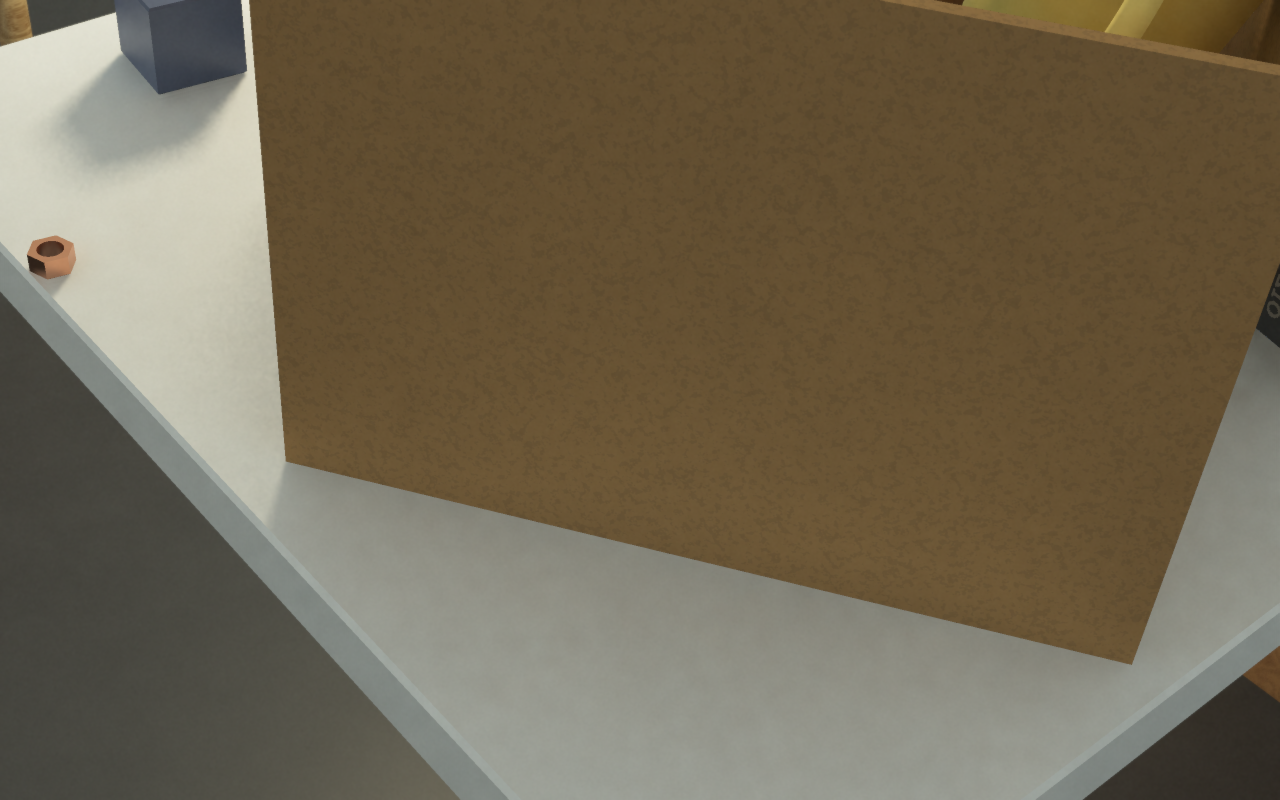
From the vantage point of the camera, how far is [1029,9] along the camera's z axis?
576mm

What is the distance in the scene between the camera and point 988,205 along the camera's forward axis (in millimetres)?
508

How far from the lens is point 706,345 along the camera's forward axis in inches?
22.27

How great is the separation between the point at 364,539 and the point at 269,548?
0.108ft

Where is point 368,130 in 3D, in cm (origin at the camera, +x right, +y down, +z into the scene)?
(-8.2, -8.1, 54.8)

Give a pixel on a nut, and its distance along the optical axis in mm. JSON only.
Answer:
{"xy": [51, 257], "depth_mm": 716}

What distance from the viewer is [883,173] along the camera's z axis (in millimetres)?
510

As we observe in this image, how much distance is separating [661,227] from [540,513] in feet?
0.439

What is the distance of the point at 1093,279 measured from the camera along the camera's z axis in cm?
51.4

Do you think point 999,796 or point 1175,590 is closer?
point 999,796

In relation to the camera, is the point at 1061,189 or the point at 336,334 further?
the point at 336,334

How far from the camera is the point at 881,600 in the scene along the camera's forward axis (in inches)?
24.19

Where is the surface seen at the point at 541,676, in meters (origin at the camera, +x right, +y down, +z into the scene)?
(-0.031, 0.088, 0.582)

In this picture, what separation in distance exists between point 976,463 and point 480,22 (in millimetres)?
203

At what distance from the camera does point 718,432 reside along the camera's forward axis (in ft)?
1.925

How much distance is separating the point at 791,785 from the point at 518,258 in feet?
0.597

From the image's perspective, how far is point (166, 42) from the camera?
2.662 feet

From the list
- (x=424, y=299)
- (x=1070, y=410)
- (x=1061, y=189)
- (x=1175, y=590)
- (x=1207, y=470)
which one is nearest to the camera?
(x=1061, y=189)
